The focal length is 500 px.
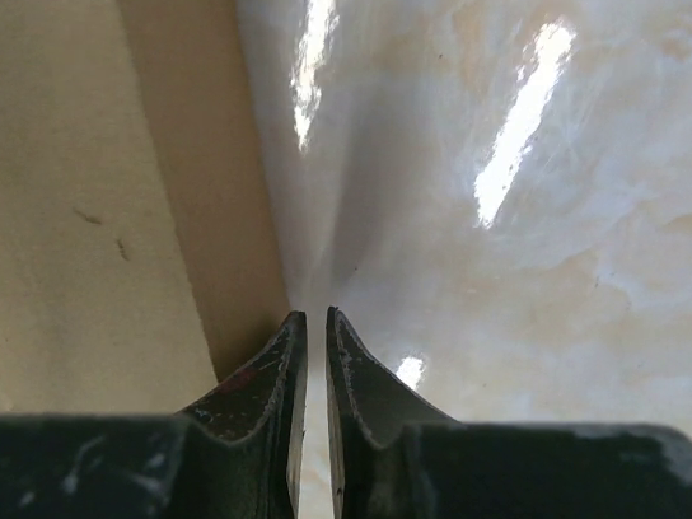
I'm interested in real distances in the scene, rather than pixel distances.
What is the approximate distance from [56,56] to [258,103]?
4.9 centimetres

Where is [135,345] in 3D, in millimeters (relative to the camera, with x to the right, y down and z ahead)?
(-52, 21, 121)

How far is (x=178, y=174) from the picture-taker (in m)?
0.11

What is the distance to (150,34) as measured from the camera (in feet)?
0.32

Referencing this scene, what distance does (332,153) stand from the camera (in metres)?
0.14

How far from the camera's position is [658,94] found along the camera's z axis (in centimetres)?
12.0

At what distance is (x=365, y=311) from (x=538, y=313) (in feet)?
0.17

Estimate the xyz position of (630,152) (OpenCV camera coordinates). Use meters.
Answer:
(0.072, -0.027, 0.127)

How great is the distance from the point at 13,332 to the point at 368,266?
100mm

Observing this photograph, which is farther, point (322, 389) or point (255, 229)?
point (322, 389)

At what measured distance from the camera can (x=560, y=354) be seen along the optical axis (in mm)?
159

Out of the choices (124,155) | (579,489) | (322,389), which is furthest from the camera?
(322,389)

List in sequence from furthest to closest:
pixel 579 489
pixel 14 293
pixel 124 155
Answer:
pixel 14 293, pixel 124 155, pixel 579 489

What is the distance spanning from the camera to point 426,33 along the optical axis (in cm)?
12.0

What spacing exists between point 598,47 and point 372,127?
0.185 feet

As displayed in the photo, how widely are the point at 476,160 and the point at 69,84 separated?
3.87 inches

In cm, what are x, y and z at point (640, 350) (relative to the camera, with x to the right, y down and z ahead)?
(9.0, 2.8, 15.5)

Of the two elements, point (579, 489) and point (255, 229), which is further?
point (255, 229)

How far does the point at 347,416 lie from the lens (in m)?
0.08

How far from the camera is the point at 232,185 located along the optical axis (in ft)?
0.42

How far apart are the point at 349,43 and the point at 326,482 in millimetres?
166

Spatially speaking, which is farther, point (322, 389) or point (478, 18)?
point (322, 389)

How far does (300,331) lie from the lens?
0.414ft
